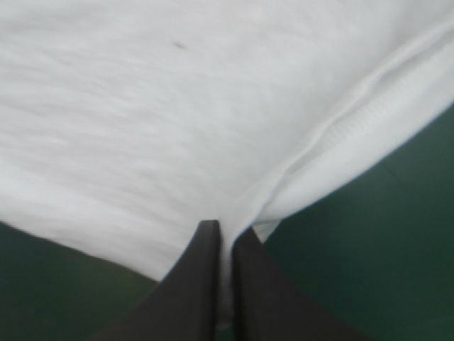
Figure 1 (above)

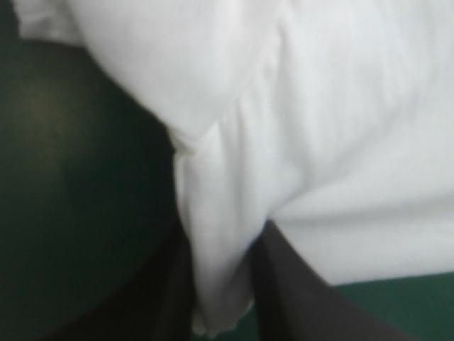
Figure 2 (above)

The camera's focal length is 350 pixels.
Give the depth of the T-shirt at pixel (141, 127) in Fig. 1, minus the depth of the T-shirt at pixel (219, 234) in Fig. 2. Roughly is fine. 87mm
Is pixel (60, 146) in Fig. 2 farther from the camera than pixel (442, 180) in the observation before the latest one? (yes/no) no
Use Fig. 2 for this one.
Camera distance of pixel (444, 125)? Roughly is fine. ~115mm
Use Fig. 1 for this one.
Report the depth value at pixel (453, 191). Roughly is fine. ~178mm
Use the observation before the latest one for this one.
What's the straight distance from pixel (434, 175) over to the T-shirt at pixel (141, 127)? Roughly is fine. ~154mm
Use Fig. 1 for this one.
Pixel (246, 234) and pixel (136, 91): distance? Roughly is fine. ~120mm
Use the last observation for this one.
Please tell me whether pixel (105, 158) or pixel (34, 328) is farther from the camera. pixel (34, 328)
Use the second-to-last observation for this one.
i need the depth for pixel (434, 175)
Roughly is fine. ~179mm
